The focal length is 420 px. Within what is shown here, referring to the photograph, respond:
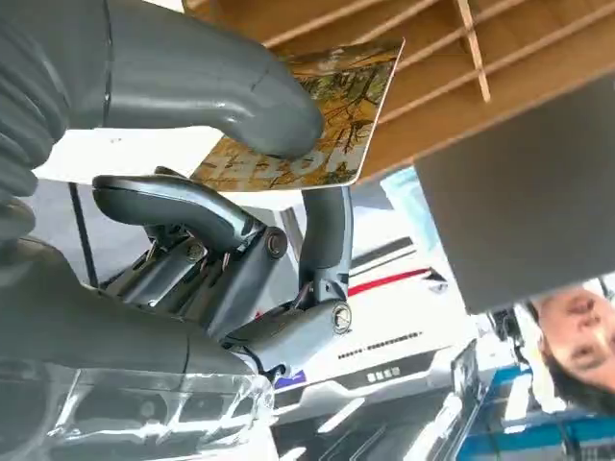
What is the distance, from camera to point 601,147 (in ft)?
0.910

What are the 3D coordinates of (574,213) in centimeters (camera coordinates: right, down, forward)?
(18.2, -1.1, 27.7)

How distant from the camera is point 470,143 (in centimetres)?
31.3

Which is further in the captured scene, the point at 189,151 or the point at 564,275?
the point at 189,151

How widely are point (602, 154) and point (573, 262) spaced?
3.04 inches

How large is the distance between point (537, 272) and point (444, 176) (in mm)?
96

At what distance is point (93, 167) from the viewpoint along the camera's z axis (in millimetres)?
408

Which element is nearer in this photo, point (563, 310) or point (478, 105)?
point (478, 105)

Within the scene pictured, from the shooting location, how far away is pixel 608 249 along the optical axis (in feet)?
0.870

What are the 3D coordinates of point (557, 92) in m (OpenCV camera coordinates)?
(0.145, -0.080, 0.236)

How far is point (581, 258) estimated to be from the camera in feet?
0.888

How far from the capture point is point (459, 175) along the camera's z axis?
12.35 inches

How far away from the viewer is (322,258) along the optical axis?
13.9 centimetres

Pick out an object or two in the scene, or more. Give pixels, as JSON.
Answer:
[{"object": "card", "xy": [348, 123]}]

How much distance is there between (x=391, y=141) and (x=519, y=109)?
78mm

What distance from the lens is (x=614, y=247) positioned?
0.264 meters

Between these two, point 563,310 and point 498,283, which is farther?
point 563,310

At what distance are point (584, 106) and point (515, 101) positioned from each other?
8.2 cm
